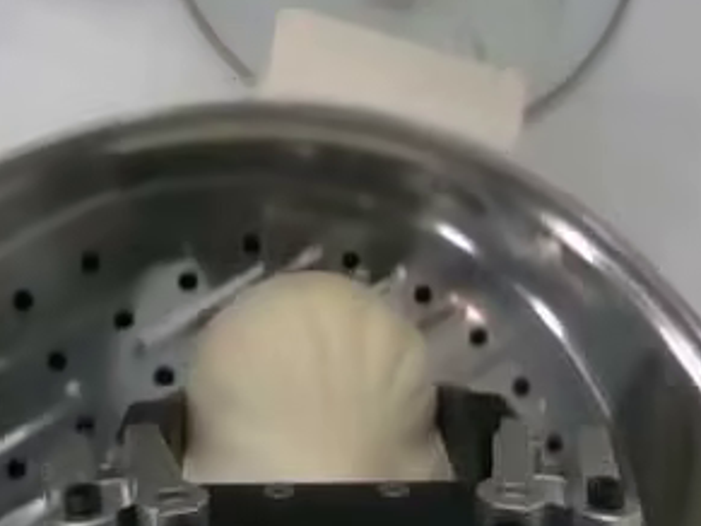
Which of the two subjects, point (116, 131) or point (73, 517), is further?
point (116, 131)

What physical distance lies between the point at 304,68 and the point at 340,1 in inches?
8.76

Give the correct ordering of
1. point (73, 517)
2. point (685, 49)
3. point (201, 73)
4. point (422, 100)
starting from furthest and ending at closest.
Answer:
point (685, 49) > point (201, 73) > point (422, 100) > point (73, 517)

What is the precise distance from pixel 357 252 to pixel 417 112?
0.05 meters

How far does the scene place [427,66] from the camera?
0.785 ft

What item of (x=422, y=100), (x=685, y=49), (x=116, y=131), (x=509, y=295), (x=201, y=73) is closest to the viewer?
(x=116, y=131)

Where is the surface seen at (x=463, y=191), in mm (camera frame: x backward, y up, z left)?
(-222, 20, -31)

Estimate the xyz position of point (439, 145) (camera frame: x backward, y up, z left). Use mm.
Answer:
(-209, 31, -23)

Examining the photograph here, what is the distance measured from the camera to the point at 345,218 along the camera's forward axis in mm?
251

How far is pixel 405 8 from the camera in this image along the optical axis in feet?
1.44

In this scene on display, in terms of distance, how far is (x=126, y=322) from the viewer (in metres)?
0.27

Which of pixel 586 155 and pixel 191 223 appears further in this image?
pixel 586 155

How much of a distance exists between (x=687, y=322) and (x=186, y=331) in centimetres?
15.3

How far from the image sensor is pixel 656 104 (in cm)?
46.6

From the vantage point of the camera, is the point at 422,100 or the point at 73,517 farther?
the point at 422,100

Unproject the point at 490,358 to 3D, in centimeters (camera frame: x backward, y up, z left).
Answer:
(-27.9, -3.2, -4.7)

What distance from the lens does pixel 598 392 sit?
27.0cm

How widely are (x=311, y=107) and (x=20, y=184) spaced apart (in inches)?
2.98

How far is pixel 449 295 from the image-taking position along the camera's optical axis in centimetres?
27.1

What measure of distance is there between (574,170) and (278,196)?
0.809 ft

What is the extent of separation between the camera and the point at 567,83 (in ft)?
1.49

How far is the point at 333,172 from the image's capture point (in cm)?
22.6

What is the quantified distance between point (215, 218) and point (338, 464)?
0.291 ft
